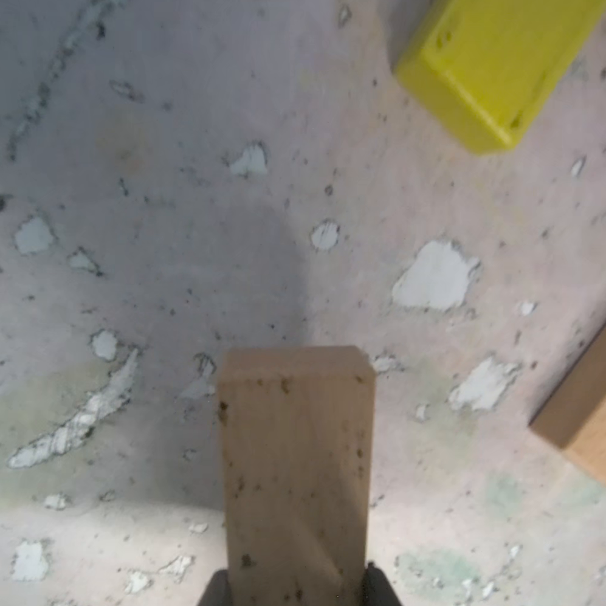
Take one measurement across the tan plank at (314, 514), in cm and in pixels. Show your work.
Real span: about 2.7 cm
Edges: (225, 514), (367, 514)
Span in pixels = 367 - 225 = 142 px
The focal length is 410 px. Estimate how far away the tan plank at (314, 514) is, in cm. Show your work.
Distance from the camera = focal length * real span / span in pixels = 410 * 2.7 / 142 = 7.8 cm
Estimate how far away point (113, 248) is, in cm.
8.7
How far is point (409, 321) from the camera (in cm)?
10.7
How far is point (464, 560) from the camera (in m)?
0.135
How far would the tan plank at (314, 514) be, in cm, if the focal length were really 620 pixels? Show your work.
Distance from the camera = focal length * real span / span in pixels = 620 * 2.7 / 142 = 11.8 cm
